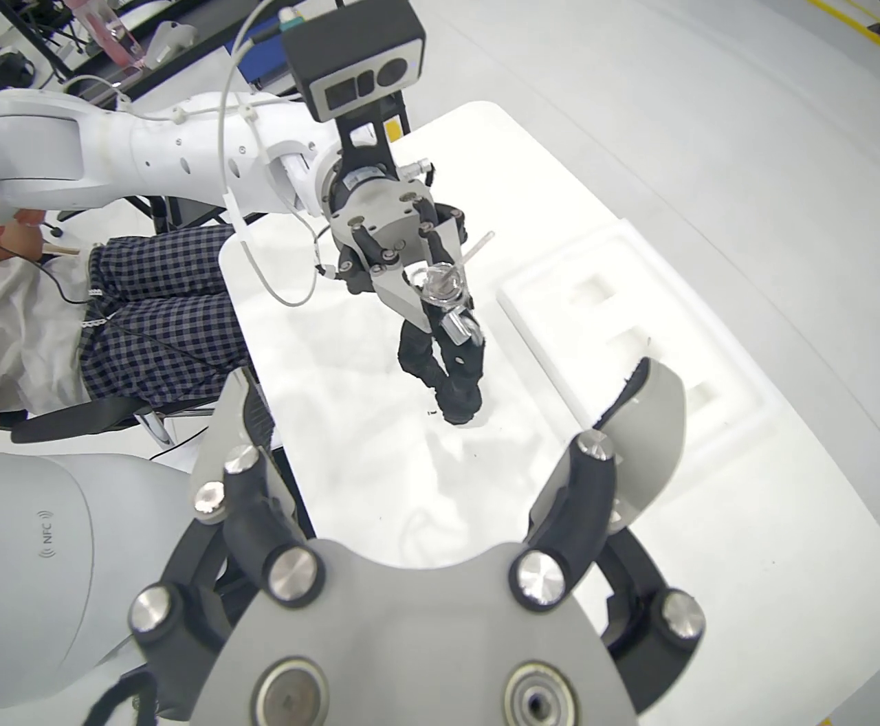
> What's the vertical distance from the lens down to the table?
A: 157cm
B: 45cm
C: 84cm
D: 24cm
B
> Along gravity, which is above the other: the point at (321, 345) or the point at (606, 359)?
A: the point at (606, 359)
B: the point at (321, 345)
A
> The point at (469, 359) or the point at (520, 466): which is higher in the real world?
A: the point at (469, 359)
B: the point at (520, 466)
A
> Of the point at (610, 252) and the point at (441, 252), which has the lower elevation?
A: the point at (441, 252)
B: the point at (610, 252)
B
